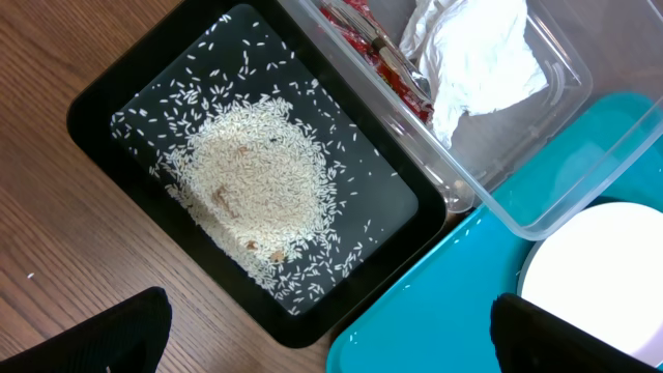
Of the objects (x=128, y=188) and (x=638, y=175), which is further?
(x=638, y=175)

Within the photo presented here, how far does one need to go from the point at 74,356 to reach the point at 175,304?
0.285m

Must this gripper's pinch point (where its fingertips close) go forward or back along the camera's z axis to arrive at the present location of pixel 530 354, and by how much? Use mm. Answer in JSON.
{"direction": "back", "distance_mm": 17}

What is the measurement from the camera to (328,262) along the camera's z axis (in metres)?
0.321

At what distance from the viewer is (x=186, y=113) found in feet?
0.968

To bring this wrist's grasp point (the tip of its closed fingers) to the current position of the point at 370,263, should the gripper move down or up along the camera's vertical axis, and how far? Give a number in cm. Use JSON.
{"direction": "down", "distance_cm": 3.9}

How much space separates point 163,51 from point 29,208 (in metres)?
0.186

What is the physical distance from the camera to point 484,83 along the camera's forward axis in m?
0.296

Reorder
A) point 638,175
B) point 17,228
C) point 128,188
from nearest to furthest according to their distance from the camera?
1. point 128,188
2. point 17,228
3. point 638,175

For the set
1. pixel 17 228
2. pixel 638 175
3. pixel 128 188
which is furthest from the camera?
pixel 638 175

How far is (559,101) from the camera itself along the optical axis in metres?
0.319

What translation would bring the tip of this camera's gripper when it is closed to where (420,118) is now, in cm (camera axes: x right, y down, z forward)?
(7.3, -9.1, 18.2)

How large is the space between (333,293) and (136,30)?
11.57 inches

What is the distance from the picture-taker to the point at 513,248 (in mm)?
335

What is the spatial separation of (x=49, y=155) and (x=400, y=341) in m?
0.368

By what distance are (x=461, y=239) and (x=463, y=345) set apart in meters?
0.111

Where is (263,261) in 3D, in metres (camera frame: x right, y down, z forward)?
(-0.065, 0.069, 0.315)

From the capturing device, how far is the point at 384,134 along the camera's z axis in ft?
0.962

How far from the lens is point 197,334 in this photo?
320 mm

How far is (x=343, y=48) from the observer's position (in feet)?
0.718

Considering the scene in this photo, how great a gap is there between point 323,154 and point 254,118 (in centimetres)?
7.0

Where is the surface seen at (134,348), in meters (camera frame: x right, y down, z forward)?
(-0.047, 0.038, 0.079)

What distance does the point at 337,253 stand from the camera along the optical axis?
32.0 cm

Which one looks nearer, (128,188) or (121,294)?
(128,188)

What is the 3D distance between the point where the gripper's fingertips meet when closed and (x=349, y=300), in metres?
0.226

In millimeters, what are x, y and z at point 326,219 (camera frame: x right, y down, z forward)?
(-5, 29, 316)

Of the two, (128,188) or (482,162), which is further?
(482,162)
